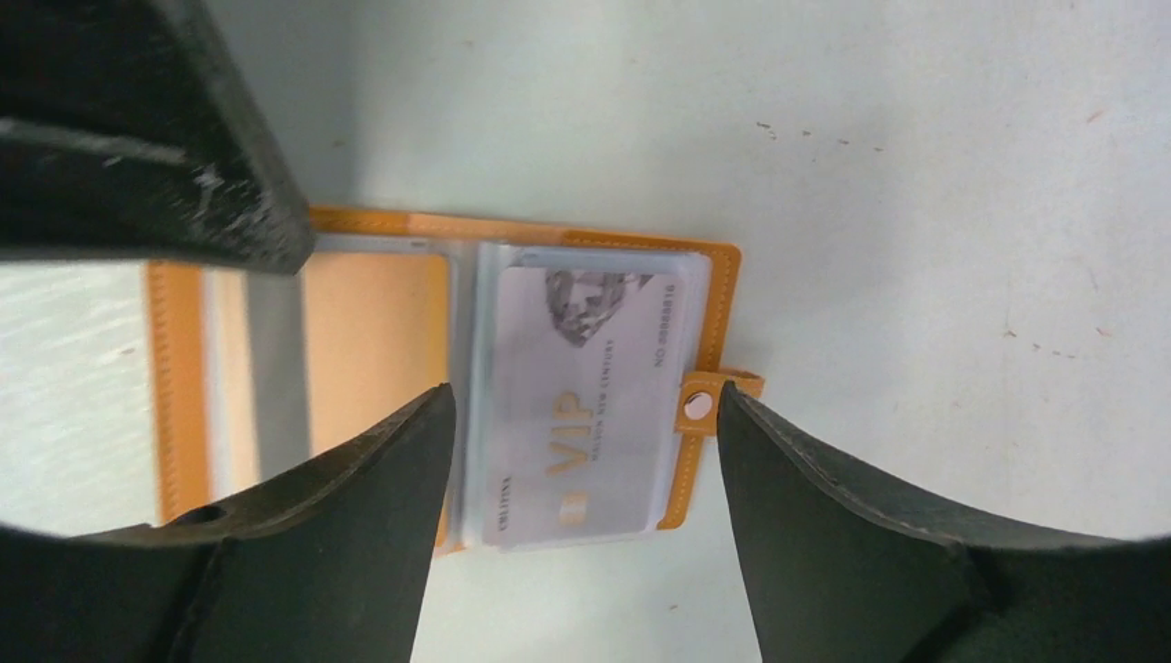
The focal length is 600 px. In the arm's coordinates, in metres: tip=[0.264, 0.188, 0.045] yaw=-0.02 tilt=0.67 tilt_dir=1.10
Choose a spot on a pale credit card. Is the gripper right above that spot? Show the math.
Pale credit card: pixel (587, 344)
Where the gripper would land: (559, 370)
Gap right in the image ≈ 0.009 m
Gap up in the image ≈ 0.007 m
Image right, in the arm's axes = (cos(yaw), sin(yaw)) = (cos(-0.02), sin(-0.02)) = (1.000, -0.020)
Image up, in the arm's axes = (-sin(yaw), cos(yaw)) = (0.020, 1.000)
Move = gap right * image right + gap up * image up = 0.009 * (1.000, -0.020) + 0.007 * (0.020, 1.000) = (0.009, 0.007) m
Target = tip + move = (0.264, 0.188) + (0.009, 0.007) = (0.273, 0.195) m
Distance to move = sqrt(0.009^2 + 0.007^2) = 0.011 m
Lined up (within 0.02 m)? 0.011 < 0.02, so yes
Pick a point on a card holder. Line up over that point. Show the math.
Card holder: pixel (319, 346)
Where the gripper would land: (559, 370)
Gap right in the image ≈ -0.061 m
Gap up in the image ≈ 0.014 m
Image right, in the arm's axes = (cos(yaw), sin(yaw)) = (cos(-0.02), sin(-0.02)) = (1.000, -0.020)
Image up, in the arm's axes = (-sin(yaw), cos(yaw)) = (0.020, 1.000)
Move = gap right * image right + gap up * image up = -0.061 * (1.000, -0.020) + 0.014 * (0.020, 1.000) = (-0.061, 0.015) m
Target = tip + move = (0.264, 0.188) + (-0.061, 0.015) = (0.203, 0.203) m
Distance to move = sqrt((-0.061)^2 + 0.015^2) = 0.063 m
Already lined up (within 0.02 m)? 0.063 >= 0.02, so no
